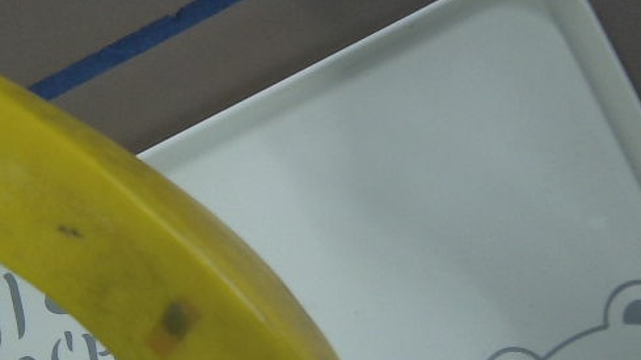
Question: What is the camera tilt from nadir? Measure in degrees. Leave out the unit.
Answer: 8

